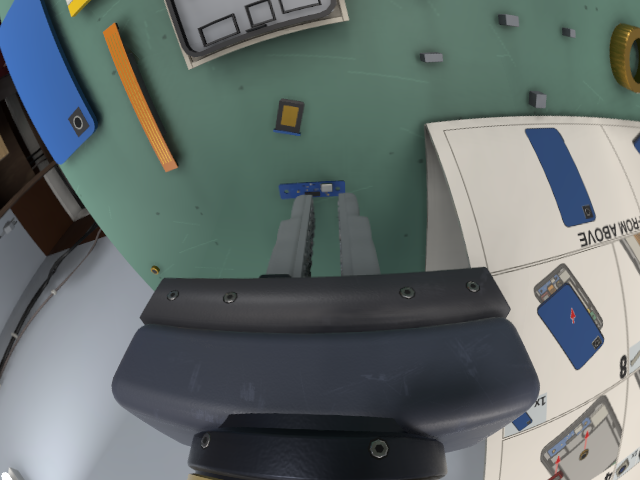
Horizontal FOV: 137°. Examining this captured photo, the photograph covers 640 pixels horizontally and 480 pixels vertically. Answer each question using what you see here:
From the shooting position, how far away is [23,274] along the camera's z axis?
75.7cm

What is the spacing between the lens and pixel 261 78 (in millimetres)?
133

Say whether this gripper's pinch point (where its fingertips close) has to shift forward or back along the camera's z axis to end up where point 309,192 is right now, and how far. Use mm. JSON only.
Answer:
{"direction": "forward", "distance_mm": 22}

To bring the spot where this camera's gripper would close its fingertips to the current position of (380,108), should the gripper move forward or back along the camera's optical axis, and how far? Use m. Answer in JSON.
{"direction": "back", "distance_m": 0.019}

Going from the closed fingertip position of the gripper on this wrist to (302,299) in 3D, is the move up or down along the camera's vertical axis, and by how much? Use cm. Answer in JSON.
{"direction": "down", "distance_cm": 3.6}

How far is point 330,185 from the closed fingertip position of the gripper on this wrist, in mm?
23

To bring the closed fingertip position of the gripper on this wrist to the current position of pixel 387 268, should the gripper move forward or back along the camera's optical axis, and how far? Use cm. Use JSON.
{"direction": "forward", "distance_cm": 7.8}

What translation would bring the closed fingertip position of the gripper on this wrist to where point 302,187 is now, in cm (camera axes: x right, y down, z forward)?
(-1.6, -1.7, 2.0)

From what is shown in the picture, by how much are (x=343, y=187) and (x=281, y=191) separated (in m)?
0.04

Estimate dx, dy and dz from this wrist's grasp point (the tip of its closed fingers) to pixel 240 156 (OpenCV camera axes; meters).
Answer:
(-0.057, -0.036, 0.005)

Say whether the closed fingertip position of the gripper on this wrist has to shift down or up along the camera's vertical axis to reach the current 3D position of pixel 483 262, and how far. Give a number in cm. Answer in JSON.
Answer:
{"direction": "down", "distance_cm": 3.0}

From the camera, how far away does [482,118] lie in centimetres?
13.6

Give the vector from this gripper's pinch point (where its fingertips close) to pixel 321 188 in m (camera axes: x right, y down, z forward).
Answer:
(-0.003, -0.016, 0.018)

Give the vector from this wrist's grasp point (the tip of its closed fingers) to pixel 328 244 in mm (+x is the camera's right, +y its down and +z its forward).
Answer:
(3, 23, 59)

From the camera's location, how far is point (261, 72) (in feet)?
0.43

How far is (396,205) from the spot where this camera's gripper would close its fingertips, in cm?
6.1

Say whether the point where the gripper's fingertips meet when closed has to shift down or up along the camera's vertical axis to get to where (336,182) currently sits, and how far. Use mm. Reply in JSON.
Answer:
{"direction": "up", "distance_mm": 20}

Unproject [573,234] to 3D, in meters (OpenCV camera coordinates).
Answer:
(0.144, -0.003, 0.104)
